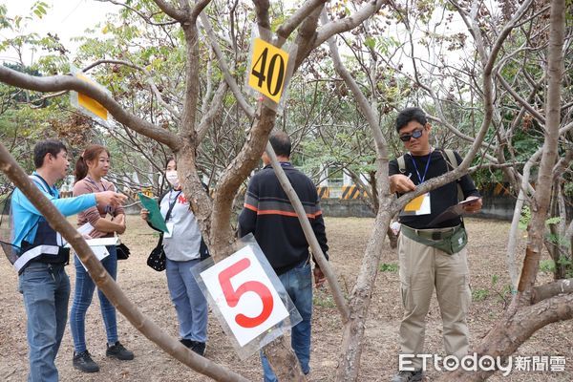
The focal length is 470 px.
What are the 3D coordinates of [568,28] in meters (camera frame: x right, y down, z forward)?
(2.51, -1.45, 4.13)

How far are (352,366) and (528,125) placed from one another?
11.9 ft

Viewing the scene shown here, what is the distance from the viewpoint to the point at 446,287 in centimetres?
324

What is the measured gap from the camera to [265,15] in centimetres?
162

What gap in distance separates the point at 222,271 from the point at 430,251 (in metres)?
1.83

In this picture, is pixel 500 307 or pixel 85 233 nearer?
pixel 85 233

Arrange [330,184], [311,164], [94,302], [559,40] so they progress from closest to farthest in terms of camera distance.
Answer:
[559,40] < [94,302] < [311,164] < [330,184]

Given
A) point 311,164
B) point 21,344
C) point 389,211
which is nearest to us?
point 389,211

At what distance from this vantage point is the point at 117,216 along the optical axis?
148 inches

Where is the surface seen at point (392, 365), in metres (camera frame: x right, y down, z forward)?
(0.85, 1.41, 3.75)

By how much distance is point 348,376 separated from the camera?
6.40 ft

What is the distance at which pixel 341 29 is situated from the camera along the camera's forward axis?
185 cm

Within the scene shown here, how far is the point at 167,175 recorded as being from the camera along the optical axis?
4102 mm

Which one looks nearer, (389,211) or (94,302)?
(389,211)

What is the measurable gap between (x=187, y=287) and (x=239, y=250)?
2.16 meters

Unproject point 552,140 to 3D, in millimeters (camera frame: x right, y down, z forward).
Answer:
(932, -176, 1630)

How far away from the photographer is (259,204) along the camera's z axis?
3.13 metres

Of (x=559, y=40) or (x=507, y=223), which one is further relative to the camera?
(x=507, y=223)

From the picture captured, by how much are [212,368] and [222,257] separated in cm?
57

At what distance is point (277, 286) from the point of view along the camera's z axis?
1.99 m

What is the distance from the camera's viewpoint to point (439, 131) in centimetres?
853

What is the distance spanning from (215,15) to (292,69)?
167 inches

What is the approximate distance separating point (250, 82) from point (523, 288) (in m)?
1.20
